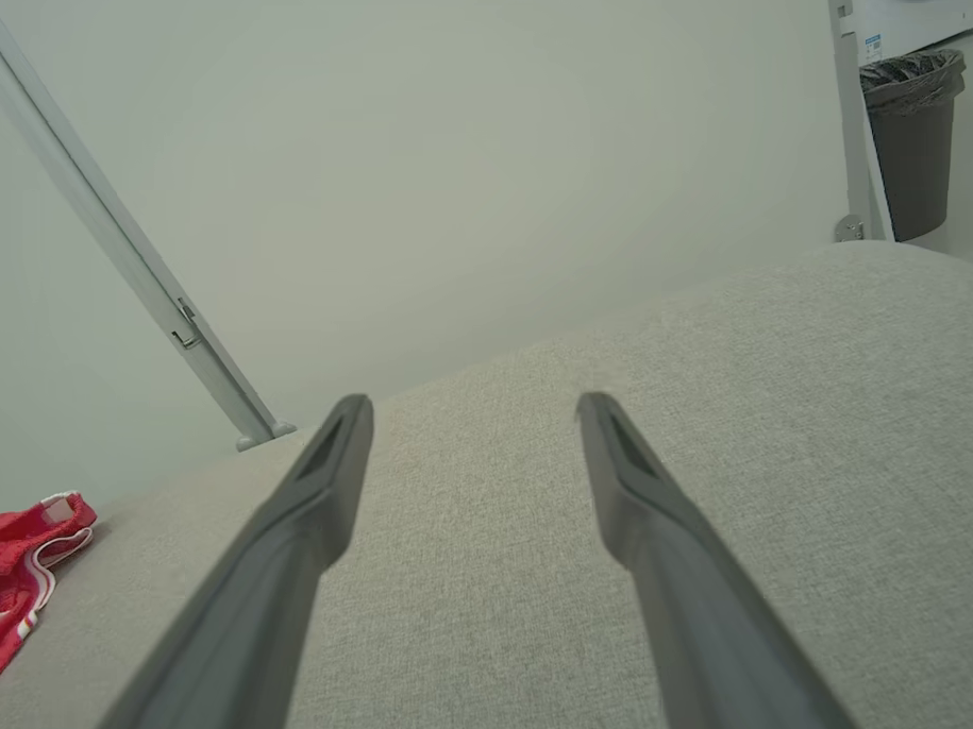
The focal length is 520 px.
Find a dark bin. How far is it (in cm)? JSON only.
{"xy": [912, 83], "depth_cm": 87.3}
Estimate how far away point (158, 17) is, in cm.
61.6
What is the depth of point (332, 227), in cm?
73.2
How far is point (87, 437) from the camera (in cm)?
89.1
